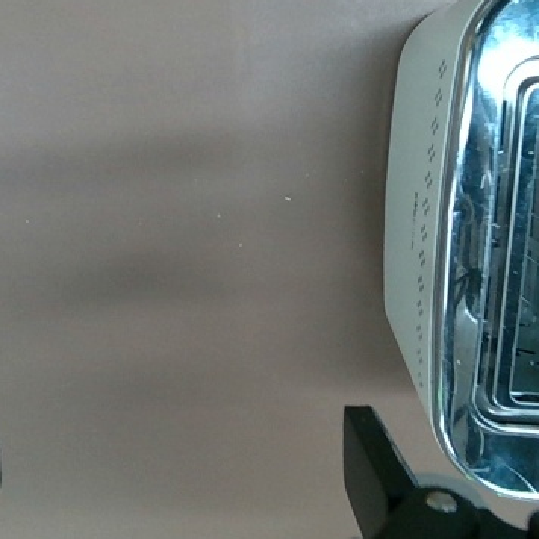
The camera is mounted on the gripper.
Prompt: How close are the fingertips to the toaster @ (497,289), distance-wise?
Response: Approx. 16.8 centimetres

